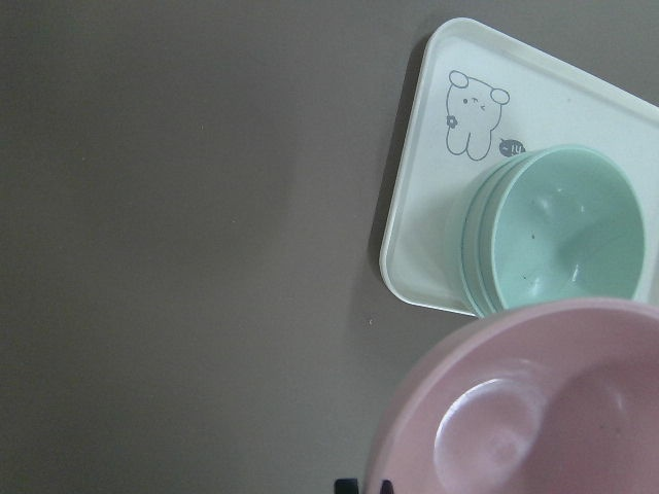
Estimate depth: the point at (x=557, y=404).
215 mm
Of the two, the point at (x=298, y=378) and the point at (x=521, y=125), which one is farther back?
The point at (x=521, y=125)
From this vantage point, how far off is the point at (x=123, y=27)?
291 mm
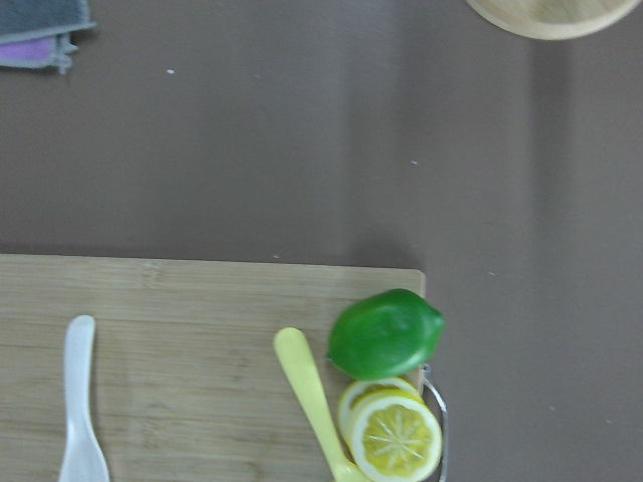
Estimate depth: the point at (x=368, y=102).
321 mm
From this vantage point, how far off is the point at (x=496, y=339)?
322 mm
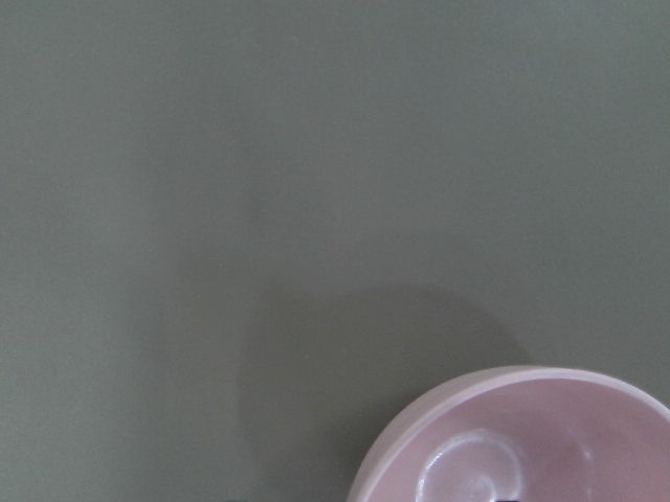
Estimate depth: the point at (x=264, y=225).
198 mm
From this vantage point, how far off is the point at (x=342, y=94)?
200 mm
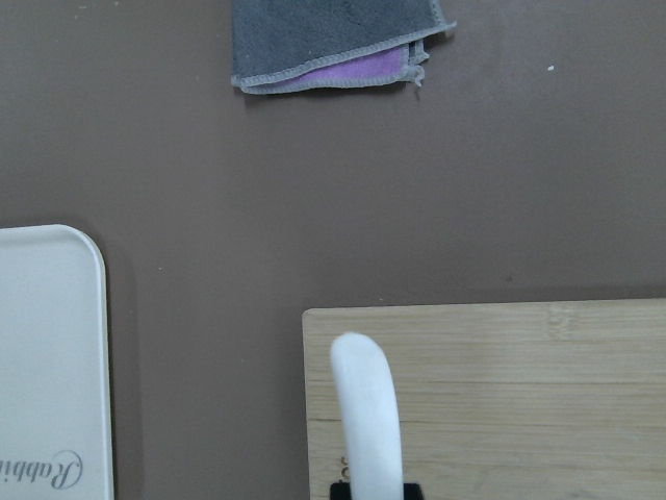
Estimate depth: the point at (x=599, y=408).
253 mm
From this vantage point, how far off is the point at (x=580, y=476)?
254 mm
